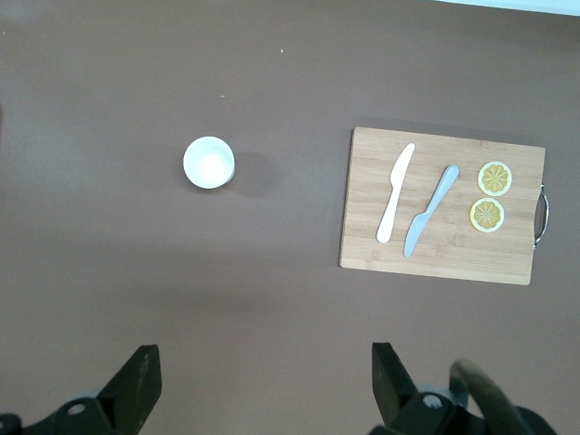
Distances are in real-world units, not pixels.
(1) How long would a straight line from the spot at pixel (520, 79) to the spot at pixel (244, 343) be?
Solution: Looks like 661 millimetres.
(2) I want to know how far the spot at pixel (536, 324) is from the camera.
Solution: Around 624 millimetres.
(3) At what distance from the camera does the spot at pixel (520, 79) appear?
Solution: About 618 millimetres.
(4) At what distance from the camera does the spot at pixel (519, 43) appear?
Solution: Close to 617 millimetres.
